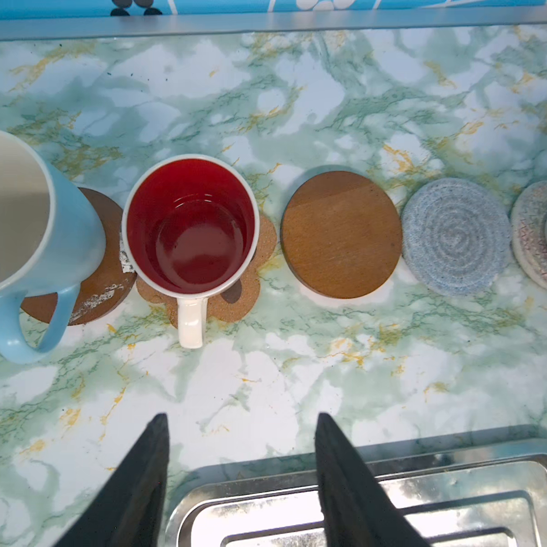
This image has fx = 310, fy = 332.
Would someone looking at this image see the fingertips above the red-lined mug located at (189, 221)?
no
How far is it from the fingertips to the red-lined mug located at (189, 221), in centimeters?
about 19.5cm
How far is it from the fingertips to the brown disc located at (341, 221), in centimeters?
about 22.2cm
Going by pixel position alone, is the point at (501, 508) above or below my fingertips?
below
